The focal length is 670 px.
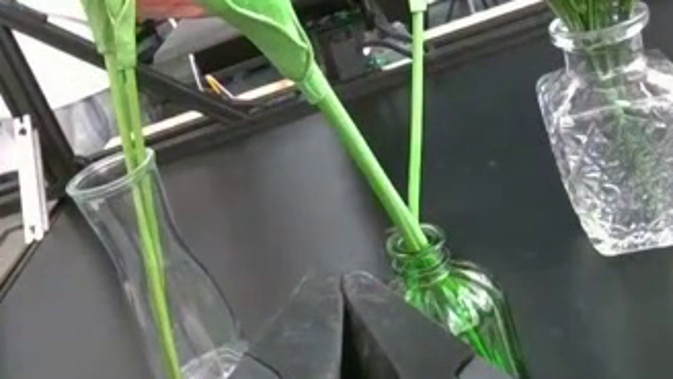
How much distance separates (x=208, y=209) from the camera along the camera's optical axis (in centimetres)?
61.7

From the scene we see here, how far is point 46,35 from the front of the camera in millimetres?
720

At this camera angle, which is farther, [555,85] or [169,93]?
[169,93]

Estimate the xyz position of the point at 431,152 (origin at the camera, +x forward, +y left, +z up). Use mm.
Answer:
(578, -80, 32)

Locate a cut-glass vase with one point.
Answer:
(618,152)

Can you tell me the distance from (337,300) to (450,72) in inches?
26.69

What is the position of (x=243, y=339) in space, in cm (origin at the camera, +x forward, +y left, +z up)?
(40.5, 5.8, -9.2)

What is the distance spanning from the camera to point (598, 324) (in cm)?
34.2

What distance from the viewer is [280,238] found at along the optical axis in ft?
1.724

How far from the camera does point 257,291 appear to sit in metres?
0.464

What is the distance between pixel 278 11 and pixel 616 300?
25.6 centimetres

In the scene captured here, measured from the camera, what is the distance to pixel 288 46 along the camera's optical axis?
0.193 meters

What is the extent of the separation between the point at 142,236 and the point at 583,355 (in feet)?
0.732

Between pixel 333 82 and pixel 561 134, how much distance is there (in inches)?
17.29

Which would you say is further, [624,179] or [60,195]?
[60,195]

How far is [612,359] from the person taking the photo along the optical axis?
32.0cm

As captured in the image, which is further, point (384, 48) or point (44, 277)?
point (384, 48)

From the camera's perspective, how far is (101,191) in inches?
12.62
